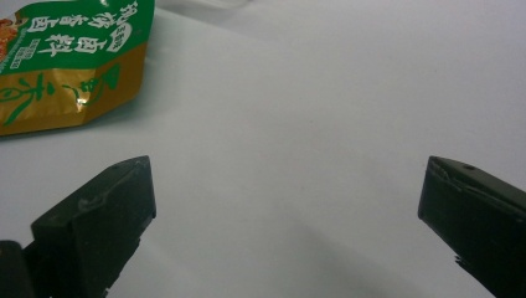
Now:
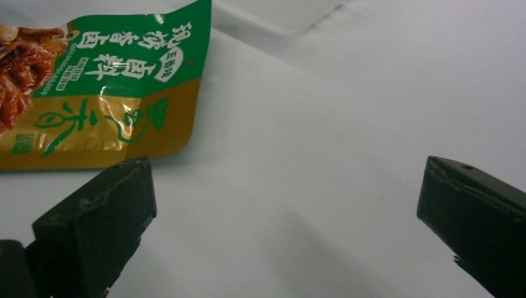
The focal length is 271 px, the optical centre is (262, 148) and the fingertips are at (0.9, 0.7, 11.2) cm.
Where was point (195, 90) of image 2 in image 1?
[142, 52]
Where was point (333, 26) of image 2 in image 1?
out of view
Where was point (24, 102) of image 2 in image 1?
out of view
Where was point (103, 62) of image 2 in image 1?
[55, 41]
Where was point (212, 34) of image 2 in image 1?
[158, 11]
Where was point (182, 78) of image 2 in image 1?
[131, 45]
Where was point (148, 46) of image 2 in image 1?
[99, 26]
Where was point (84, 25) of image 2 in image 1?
[32, 12]
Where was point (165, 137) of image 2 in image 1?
[119, 92]
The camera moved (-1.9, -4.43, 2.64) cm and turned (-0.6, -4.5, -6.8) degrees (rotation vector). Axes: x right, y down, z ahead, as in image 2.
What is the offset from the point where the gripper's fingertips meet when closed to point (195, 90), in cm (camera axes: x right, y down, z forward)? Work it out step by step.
Same point in image 1: (142, 52)
Lens distortion: small
Without the rotation = (142, 52) rotated by (0.6, 4.5, 6.8) degrees = (178, 40)
Disparity in y = 40 − 90 = -50 px
Pixels from centre = 40 − 148 = -108 px
Depth = (focal length × move down − pixels from centre × move ahead) ÷ disparity = (271 × (-4.43) − (-108) × 2.64) ÷ (-50) = (-1200.53 − (-285.12)) ÷ (-50) = -915.41 ÷ (-50) = 18.3 cm
Right of the camera = (x − centre x) × depth ÷ focal length = (195 − 262) × 18.3 ÷ 271 = -4.5 cm
Down from the camera = (y − centre y) × depth ÷ focal length = (90 − 148) × 18.3 ÷ 271 = -3.9 cm
Offset = (right, down, depth) − fingertips = (-4.5, -3.9, 18.3) − (0.9, 0.7, 11.2) = (-5.4, -4.6, 7.1) cm
Is that point where the fingertips would close? no
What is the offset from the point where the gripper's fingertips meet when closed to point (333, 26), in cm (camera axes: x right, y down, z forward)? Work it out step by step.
Same point in image 1: out of view, so can't triangulate
Estimated depth ≈ 25.9 cm
Right of the camera = (x − centre x) × depth ÷ focal length = (333 − 262) × 25.9 ÷ 271 = 6.8 cm
Down from the camera = (y − centre y) × depth ÷ focal length = (26 − 148) × 25.9 ÷ 271 = -11.7 cm
Offset = (right, down, depth) − fingertips = (6.8, -11.7, 25.9) − (0.9, 0.7, 11.2) = (5.9, -12.4, 14.7) cm
Is that point where the fingertips would close? no
